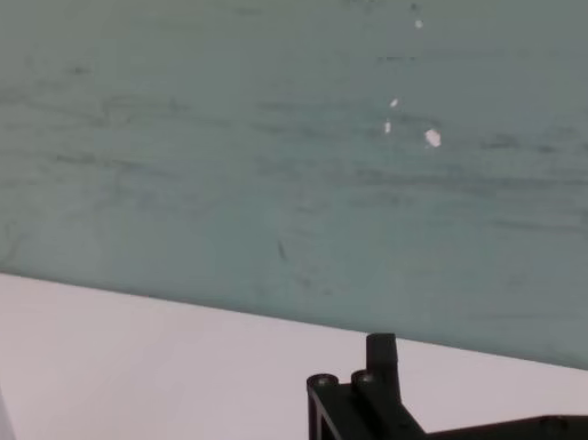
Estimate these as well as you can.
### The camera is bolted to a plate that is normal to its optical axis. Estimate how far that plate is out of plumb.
18°.

